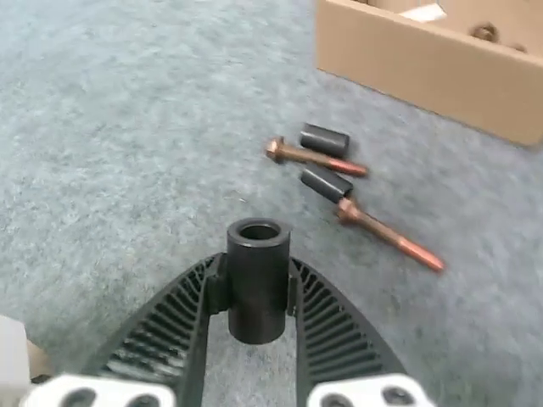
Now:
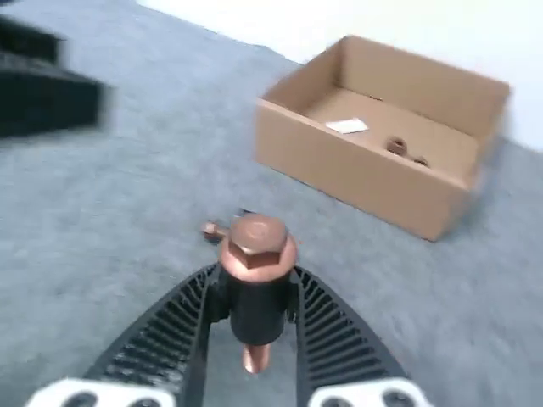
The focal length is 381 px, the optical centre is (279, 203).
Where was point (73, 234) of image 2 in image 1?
[141, 160]
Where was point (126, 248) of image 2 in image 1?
[193, 172]
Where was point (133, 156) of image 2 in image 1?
[190, 75]
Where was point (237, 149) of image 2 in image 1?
[297, 58]
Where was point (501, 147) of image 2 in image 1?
out of view
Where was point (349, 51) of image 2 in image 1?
out of view
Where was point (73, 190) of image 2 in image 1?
[136, 115]
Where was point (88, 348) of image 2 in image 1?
[168, 268]
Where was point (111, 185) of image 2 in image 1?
[171, 107]
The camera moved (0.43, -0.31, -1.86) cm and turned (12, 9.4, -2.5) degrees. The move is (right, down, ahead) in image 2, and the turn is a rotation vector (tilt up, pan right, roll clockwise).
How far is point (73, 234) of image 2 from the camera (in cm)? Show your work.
Same point in image 1: (141, 160)
Lens distortion: small
Corrected for the turn = (141, 160) rotated by (-12, -9.4, 2.5) degrees = (66, 232)
Parallax in x = 66 − 73 = -7 px, too small to triangulate
Depth by eye ≈ 30.3 cm
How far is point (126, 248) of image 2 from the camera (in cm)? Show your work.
Same point in image 1: (193, 172)
Lens distortion: small
Corrected for the turn = (193, 172) rotated by (-12, -9.4, 2.5) degrees = (123, 247)
Parallax in x = 123 − 126 = -3 px, too small to triangulate
Depth by eye ≈ 29.8 cm
